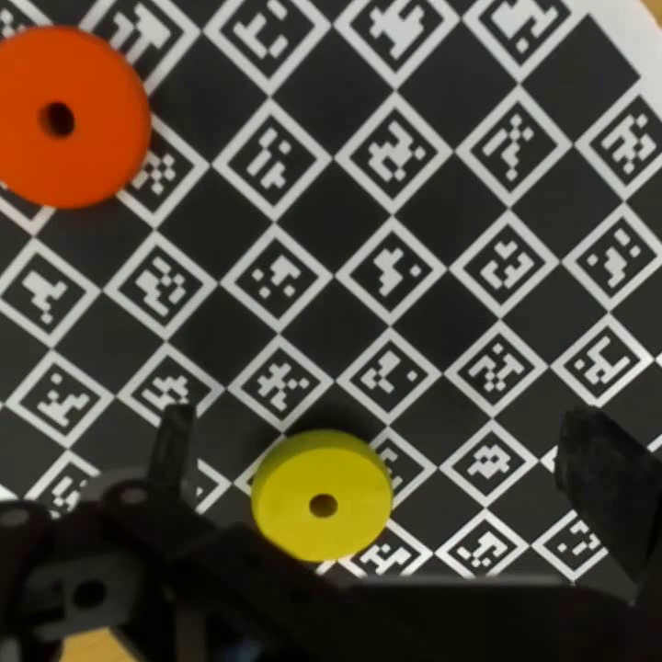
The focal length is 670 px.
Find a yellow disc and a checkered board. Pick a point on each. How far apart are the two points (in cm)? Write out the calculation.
Yellow disc: pixel (321, 495), depth ≈ 18.0 cm
Checkered board: pixel (456, 231), depth ≈ 16.2 cm
Difference in the image plane ≈ 7.4 cm
Depth difference = 18.0 − 16.2 = 1.8 cm
Total distance = √(difference in the image plane² + depth difference²) = √(7.4² + 1.8²) = 7.6 cm
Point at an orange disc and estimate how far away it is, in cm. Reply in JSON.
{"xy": [60, 116], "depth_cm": 14.3}
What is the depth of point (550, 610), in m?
0.090
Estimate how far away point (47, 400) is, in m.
0.171
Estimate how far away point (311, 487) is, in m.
0.172
